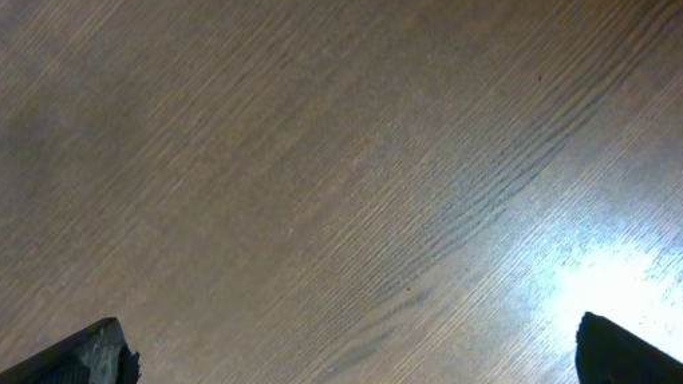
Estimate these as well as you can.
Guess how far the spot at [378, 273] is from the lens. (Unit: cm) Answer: Roughly 29.0cm.
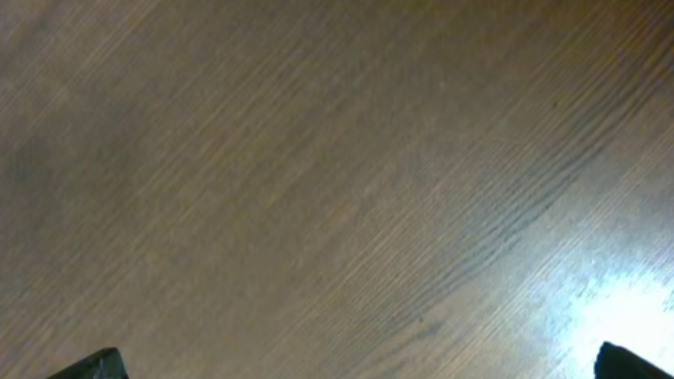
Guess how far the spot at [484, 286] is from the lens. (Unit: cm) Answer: Roughly 29.2cm.
